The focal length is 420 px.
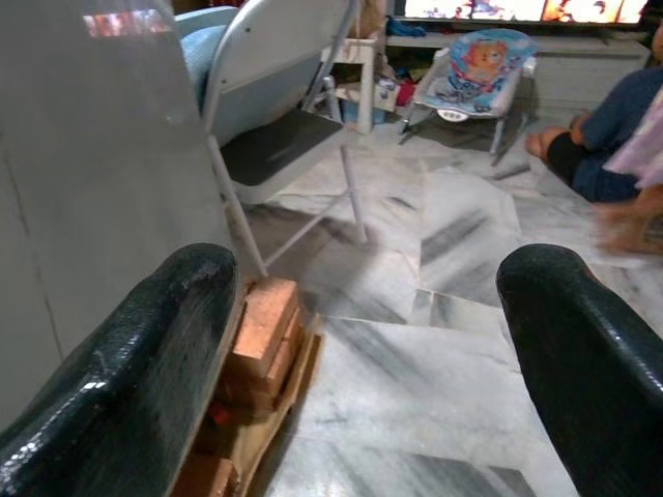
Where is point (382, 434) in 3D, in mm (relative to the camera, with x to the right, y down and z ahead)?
(104, 380, 847)

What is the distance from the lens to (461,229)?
1.331 metres

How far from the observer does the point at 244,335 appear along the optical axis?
2.611 ft

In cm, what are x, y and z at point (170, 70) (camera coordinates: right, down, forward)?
(-20.4, -22.1, 53.1)

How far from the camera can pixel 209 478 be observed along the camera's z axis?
0.726m

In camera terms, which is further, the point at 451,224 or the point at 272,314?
the point at 451,224

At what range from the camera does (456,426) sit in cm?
85.4

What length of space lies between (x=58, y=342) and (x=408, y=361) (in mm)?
754

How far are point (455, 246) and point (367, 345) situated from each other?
17.82 inches

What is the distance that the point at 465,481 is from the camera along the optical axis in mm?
780

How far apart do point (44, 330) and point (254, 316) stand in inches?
19.37

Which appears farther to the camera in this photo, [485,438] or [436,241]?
[436,241]

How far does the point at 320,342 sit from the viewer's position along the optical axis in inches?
39.93

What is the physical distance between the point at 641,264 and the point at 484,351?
0.603 m

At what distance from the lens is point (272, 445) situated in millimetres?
832

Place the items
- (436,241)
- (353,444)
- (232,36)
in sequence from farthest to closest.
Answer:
(436,241)
(353,444)
(232,36)

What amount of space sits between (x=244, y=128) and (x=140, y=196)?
0.515 meters

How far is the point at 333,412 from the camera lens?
88.1 cm

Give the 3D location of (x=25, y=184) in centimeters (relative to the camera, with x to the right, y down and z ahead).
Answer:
(-23.8, -4.7, 32.7)

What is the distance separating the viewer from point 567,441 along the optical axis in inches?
3.08

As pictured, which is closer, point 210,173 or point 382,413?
point 210,173

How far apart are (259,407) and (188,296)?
2.825ft

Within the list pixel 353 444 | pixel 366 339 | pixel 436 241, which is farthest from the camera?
pixel 436 241
